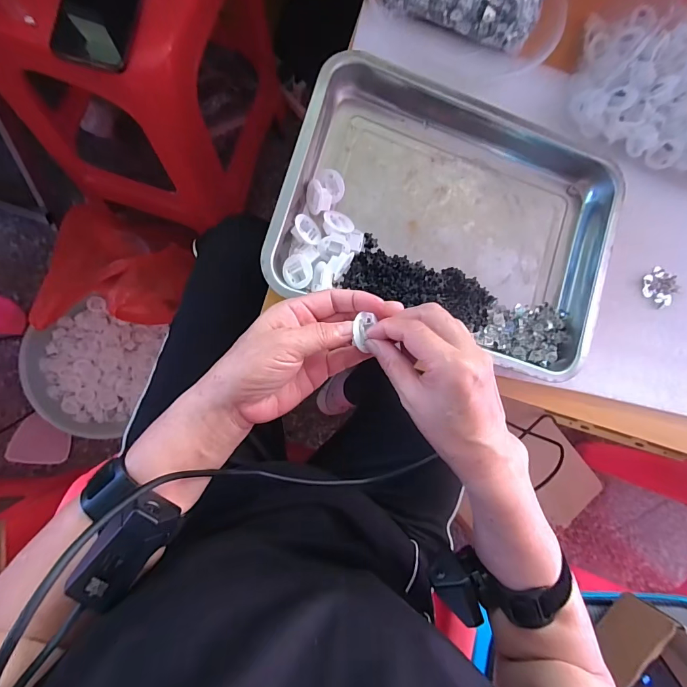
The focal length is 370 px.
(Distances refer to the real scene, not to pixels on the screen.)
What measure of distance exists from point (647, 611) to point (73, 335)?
1.171 m

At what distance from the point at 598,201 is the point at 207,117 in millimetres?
958

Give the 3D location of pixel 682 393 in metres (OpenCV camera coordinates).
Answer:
(0.440, 0.065, 0.479)

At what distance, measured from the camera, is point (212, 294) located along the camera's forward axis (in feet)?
1.390

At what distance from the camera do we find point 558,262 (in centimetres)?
45.1

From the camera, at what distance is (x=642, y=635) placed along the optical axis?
1.620 feet

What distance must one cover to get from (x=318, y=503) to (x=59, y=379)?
81.6 centimetres

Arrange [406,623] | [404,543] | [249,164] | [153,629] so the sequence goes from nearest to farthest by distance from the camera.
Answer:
[153,629] < [406,623] < [404,543] < [249,164]

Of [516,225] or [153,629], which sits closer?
[153,629]

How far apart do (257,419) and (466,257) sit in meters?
0.307

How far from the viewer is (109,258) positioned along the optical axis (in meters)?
0.809

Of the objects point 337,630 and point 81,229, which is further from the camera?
point 81,229

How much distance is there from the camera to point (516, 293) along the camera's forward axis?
44.6cm

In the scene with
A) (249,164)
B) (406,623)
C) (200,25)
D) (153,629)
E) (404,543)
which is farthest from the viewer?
(249,164)

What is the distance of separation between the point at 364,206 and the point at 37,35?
0.439 meters

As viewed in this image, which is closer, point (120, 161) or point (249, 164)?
point (249, 164)

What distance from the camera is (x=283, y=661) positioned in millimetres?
198

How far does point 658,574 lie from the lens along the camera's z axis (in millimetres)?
1021

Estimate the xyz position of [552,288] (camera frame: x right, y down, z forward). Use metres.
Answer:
(0.254, -0.067, 0.449)

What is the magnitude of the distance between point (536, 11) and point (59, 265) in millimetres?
882

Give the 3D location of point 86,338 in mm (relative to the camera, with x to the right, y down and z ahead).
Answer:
(-599, -11, 860)

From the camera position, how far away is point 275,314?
0.955 feet

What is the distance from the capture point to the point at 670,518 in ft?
3.382
